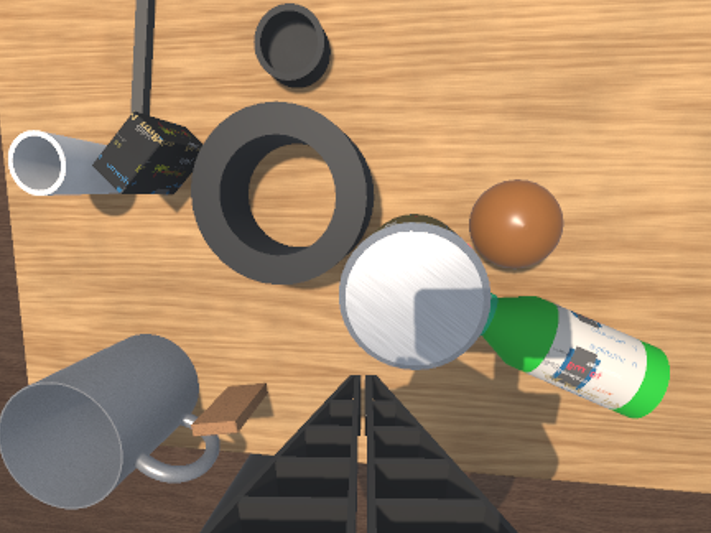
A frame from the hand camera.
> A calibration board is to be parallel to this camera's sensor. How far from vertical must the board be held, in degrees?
78°.
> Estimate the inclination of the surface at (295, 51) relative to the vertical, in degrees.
90°.
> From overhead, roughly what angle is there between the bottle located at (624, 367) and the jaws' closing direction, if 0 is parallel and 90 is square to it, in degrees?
22°.
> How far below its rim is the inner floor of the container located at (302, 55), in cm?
1.6cm.
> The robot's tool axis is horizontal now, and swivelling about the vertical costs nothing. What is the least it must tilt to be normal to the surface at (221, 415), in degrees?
2°.
